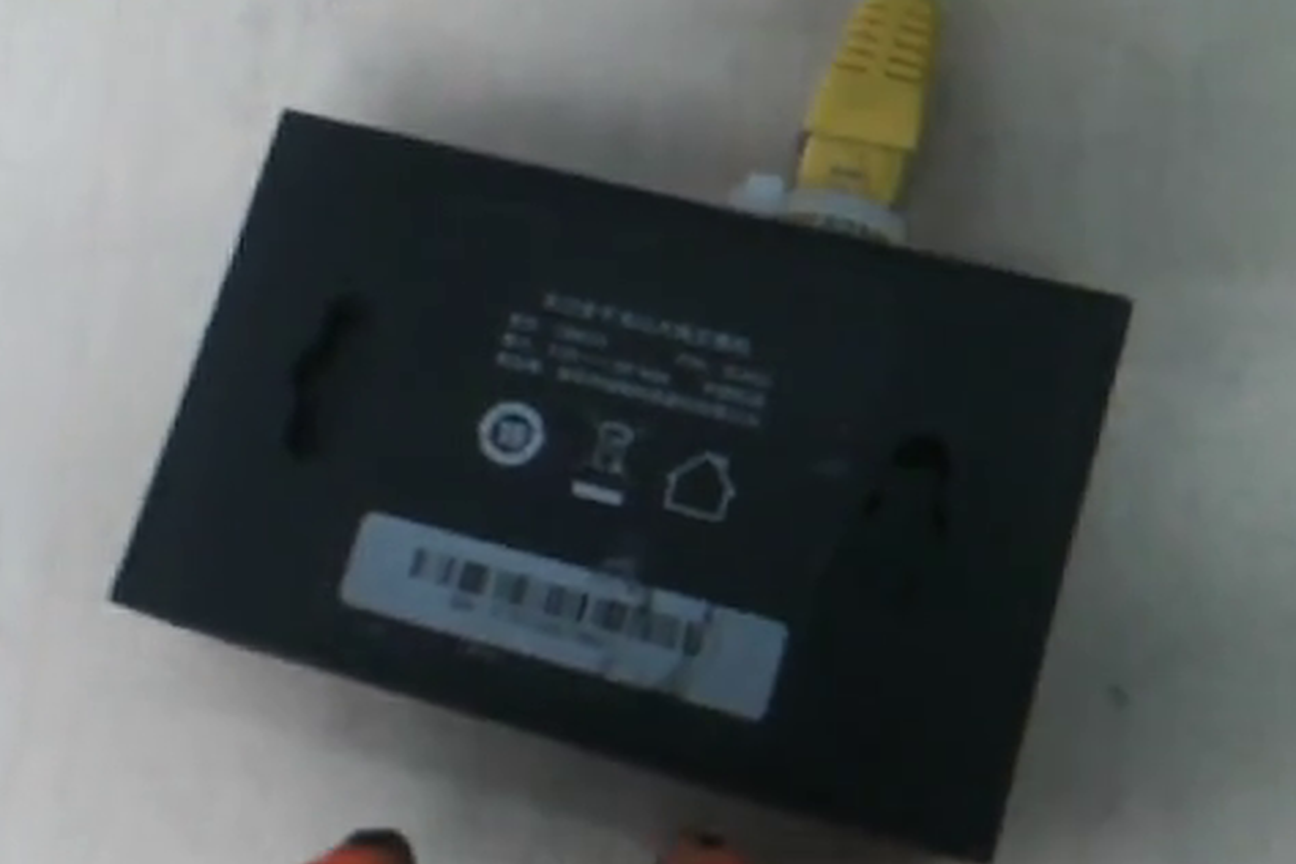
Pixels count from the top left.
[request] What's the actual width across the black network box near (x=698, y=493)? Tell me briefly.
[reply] Somewhere near 51 millimeters.
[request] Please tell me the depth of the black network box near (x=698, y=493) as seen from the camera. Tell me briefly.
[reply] I'd say 119 millimeters.
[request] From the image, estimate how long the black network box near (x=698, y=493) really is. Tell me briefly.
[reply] Around 80 millimeters long.
